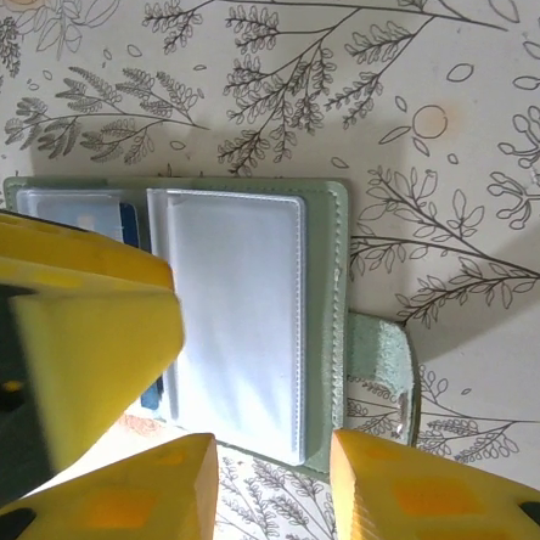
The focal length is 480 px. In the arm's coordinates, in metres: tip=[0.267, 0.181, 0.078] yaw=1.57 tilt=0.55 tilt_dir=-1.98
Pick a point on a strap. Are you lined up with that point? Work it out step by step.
Strap: pixel (381, 361)
Where the gripper would land: (376, 342)
Gap right in the picture ≈ 0.001 m
Gap up in the picture ≈ -0.006 m
Picture right, in the arm's axes = (cos(yaw), sin(yaw)) = (cos(1.57), sin(1.57)) = (0.001, 1.000)
Picture up, in the arm's axes = (-sin(yaw), cos(yaw)) = (-1.000, 0.001)
Move = gap right × picture right + gap up × picture up = 0.001 × (0.001, 1.000) + (-0.006) × (-1.000, 0.001) = (0.006, 0.001) m
Target = tip + move = (0.267, 0.181) + (0.006, 0.001) = (0.273, 0.182) m
Length of the move = √(0.006² + 0.001²) = 0.006 m
Lined up (within 0.02 m)? 0.006 < 0.02, so yes
